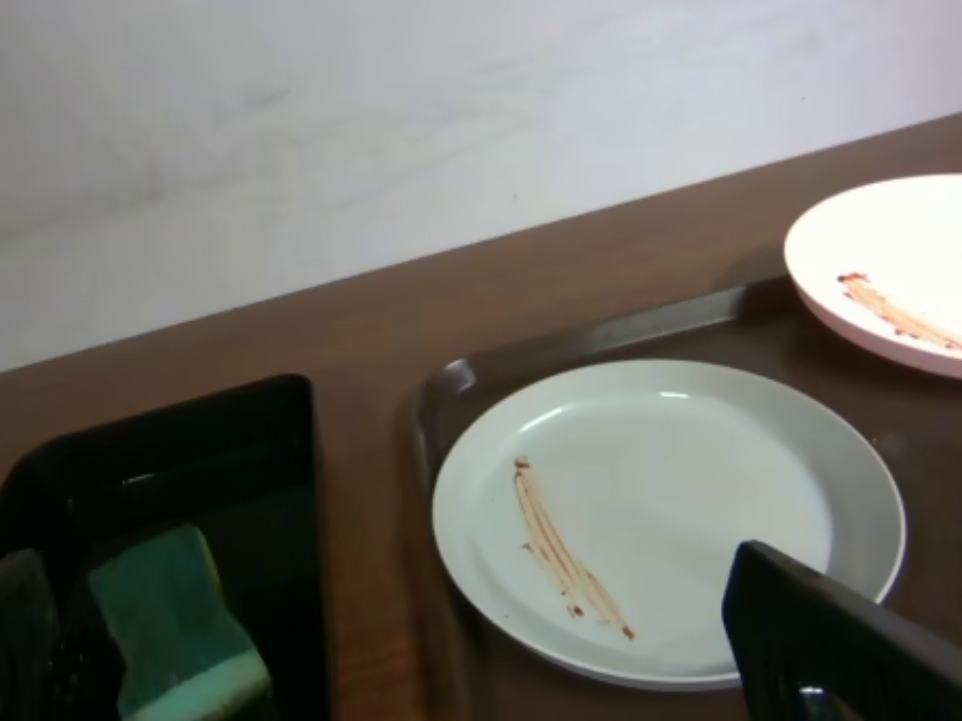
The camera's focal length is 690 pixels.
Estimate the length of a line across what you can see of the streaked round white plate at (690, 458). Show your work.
True size ≈ 18.2 cm
Opposite edges: (433, 525), (903, 525)
Size in pixels = 903 − 433 = 470 px
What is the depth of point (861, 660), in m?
0.069
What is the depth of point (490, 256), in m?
0.596
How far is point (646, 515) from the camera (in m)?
0.307
